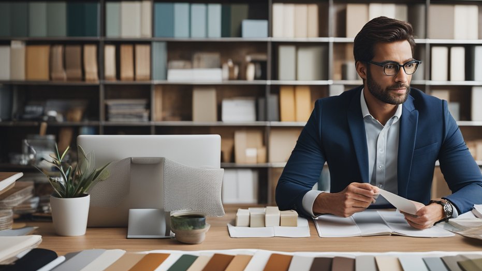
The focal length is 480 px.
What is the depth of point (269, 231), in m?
1.43
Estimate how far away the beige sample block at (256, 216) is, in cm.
150.8
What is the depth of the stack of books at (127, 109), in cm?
401.2
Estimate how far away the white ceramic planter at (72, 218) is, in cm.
140.2
